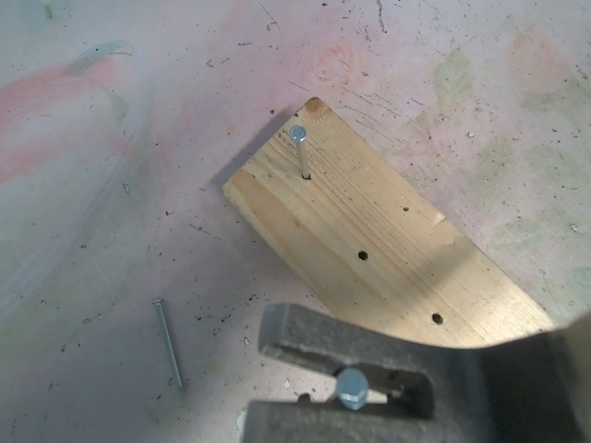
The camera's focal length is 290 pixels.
side-to-side offset of the nail at (163, 323) from fingertips
(Unit: centimeters) Leave out the unit. Use signs: + is right.
-10.3
Ignoring left-right and up-down, how far ahead of the fingers along the gripper's axis is the nail at (163, 323) in centimeters? Leave out the unit.
8.2
